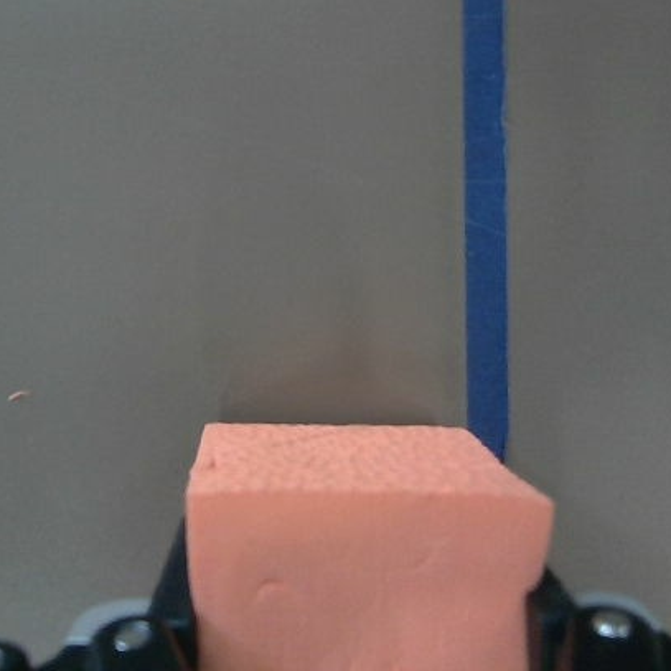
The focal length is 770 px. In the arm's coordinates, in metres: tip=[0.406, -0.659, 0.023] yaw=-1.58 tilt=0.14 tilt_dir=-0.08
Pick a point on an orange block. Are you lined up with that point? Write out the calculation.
Orange block: at (355, 548)
Spot straight below the gripper: (343, 553)
Offset right in the picture ≈ 0.000 m
Offset up in the picture ≈ 0.013 m
Picture right, in the arm's axes = (cos(yaw), sin(yaw)) = (cos(-1.58), sin(-1.58)) = (-0.009, -1.000)
Picture up, in the arm's axes = (-sin(yaw), cos(yaw)) = (1.000, -0.009)
Move = offset right * picture right + offset up * picture up = 0.000 * (-0.009, -1.000) + 0.013 * (1.000, -0.009) = (0.013, 0.000) m
New position = tip + move = (0.406, -0.659) + (0.013, 0.000) = (0.419, -0.659) m
Distance to move = sqrt(0.013^2 + 0.000^2) = 0.013 m
Lined up (within 0.02 m)? 0.013 < 0.02, so yes
